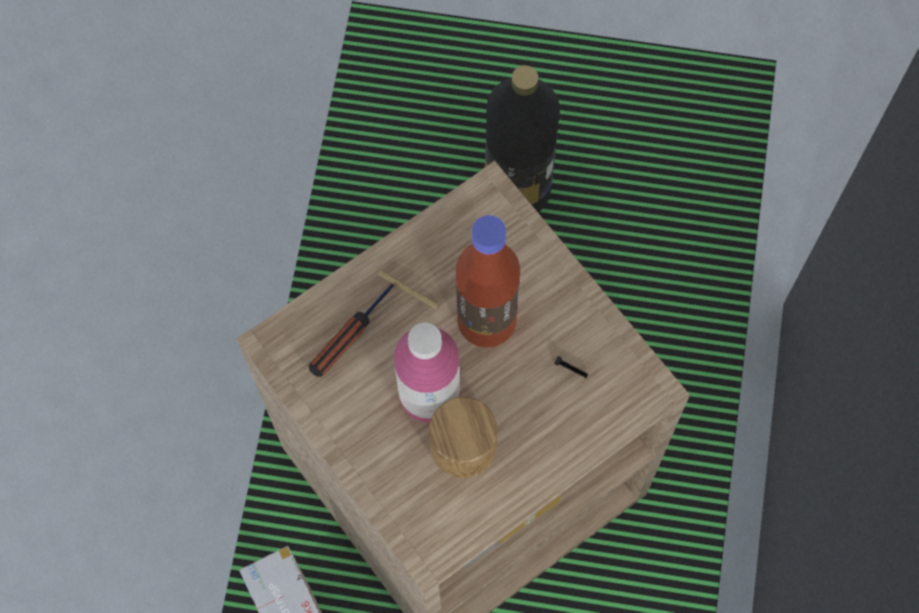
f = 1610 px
In the actual world, the bottle at pixel <524, 133> is how far from the cylinder at pixel <463, 437>?
(1) 0.5m
(2) 0.8m
1
Could you work out the distance between pixel <289, 603> and pixel <407, 257>?
(1) 0.4m
(2) 0.8m
1
Estimate the true distance between pixel <317, 88> and pixel <356, 417>.
(1) 14.5m
(2) 1.7m
(3) 7.2m
(4) 3.5m
2
I want to know how far the cylinder at pixel <463, 437> is from the camera.
(1) 1.5m
(2) 1.0m
1
Say the depth of pixel <407, 257>.
(1) 1.6m
(2) 3.0m
(3) 10.2m
(4) 5.5m
1
Out of pixel <356, 417> and the bottle at pixel <524, 133>, which one is the farther away?
(1) the bottle at pixel <524, 133>
(2) pixel <356, 417>
1
Range to pixel <94, 66>?
(1) 0.8m
(2) 3.2m
(3) 1.6m
2
